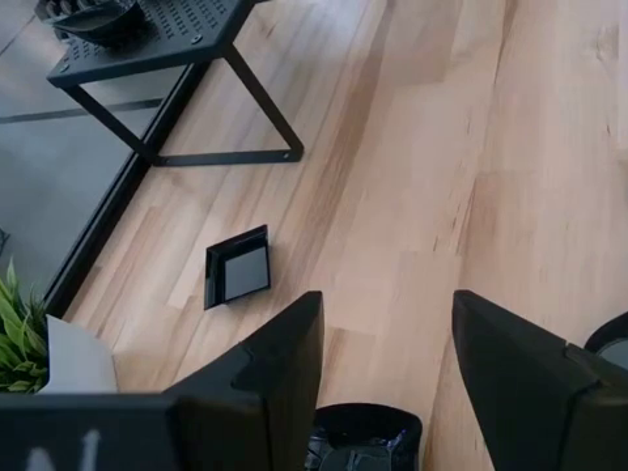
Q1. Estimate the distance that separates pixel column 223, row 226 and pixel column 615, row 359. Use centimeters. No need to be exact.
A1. 33cm

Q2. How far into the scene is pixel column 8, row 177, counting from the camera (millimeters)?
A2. It's roughly 2868mm from the lens.

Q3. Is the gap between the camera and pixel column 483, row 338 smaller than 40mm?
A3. Nope.

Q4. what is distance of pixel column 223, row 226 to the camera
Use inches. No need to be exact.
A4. The camera is 16in from pixel column 223, row 226.

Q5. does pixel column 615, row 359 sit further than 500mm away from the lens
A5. Nope.

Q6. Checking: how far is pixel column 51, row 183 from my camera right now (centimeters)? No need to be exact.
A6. Roughly 257cm.

